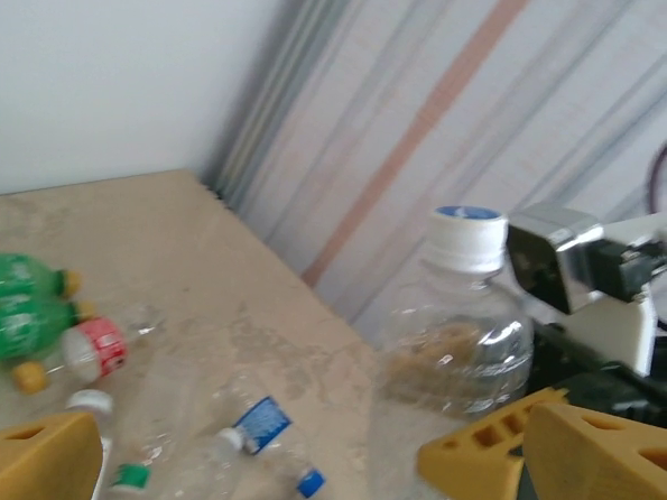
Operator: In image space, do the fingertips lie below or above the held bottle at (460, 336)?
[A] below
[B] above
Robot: A
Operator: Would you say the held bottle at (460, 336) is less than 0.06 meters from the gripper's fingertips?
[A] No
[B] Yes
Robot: A
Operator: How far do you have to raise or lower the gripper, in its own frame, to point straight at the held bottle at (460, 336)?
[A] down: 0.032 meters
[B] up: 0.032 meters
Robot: A
